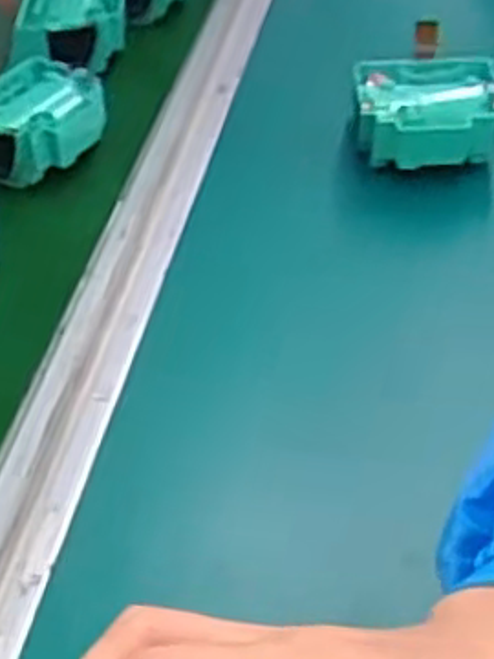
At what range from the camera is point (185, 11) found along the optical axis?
765 millimetres

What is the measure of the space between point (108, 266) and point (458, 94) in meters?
0.208

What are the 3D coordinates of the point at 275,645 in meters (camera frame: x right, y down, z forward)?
(0.006, 0.073, 0.251)

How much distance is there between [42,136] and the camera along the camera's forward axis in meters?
0.589

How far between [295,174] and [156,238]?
1.244 ft

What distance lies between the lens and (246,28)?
2.424 ft

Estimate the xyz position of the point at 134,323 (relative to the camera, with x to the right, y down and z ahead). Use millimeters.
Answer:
(-53, -3, 516)

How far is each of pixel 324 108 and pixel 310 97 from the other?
0.061 ft

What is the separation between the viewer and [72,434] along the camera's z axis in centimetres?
46.4

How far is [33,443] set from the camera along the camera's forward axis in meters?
0.459

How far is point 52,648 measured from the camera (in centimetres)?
92.4

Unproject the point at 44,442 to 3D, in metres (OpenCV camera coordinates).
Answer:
(-0.085, 0.048, 0.460)

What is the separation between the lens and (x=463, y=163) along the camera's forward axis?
23.19 inches

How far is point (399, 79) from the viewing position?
59.7 centimetres

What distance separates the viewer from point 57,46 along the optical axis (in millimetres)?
695

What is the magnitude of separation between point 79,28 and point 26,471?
1.123 ft
